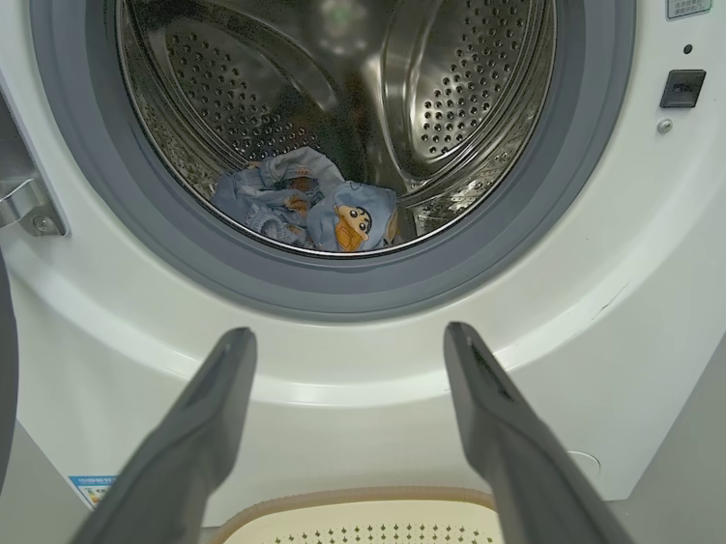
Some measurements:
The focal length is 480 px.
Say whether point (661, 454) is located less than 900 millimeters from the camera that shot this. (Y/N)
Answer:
Y
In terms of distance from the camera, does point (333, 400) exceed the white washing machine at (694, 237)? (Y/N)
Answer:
Y
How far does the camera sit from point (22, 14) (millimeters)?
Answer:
209 millimeters
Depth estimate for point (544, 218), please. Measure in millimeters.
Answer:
301 millimeters
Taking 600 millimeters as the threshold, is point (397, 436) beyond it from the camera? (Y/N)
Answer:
N
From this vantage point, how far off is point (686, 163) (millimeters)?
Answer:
278 millimeters
